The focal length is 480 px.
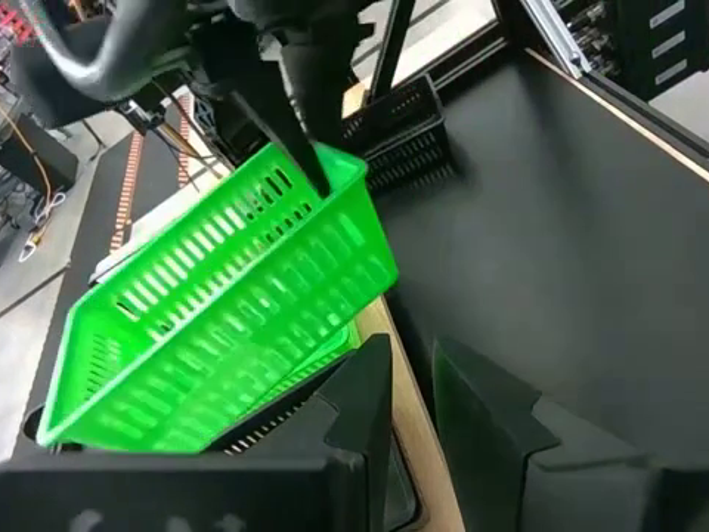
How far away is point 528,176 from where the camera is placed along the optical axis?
1.507 feet

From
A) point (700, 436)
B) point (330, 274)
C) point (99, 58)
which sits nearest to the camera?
point (99, 58)

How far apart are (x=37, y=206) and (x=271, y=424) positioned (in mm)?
4364

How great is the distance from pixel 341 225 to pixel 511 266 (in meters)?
0.258

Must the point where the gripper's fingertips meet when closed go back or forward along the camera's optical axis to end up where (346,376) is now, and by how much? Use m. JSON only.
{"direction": "back", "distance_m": 0.027}

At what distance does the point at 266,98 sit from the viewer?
0.656 feet

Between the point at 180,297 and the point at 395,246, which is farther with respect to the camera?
the point at 395,246

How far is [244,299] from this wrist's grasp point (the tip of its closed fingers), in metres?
0.098

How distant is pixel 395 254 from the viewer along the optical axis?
490mm

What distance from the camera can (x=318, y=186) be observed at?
233 mm

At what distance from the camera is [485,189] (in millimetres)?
478

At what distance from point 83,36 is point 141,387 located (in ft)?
0.410

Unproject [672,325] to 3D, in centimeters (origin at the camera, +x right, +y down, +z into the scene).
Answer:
(21.7, 4.1, 31.7)

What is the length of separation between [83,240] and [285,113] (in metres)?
3.346

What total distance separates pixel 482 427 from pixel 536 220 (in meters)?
0.386

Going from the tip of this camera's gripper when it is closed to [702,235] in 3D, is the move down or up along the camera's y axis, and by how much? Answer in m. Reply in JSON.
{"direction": "up", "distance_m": 0.042}

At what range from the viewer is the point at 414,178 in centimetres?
54.4

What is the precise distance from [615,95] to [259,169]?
1.270 ft

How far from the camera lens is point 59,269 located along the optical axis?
3021 mm

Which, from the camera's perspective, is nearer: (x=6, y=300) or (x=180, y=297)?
(x=180, y=297)

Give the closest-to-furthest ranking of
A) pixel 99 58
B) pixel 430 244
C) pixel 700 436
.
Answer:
pixel 99 58
pixel 700 436
pixel 430 244

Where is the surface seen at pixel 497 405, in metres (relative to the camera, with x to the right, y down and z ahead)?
(0.021, 0.021, 0.070)

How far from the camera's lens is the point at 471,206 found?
47.5 centimetres

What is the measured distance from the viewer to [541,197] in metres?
0.437

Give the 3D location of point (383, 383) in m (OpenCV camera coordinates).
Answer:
(0.005, 0.020, 0.080)

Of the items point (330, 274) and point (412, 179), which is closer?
point (330, 274)

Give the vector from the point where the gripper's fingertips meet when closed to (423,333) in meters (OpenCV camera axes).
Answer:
(0.047, 0.039, 0.308)
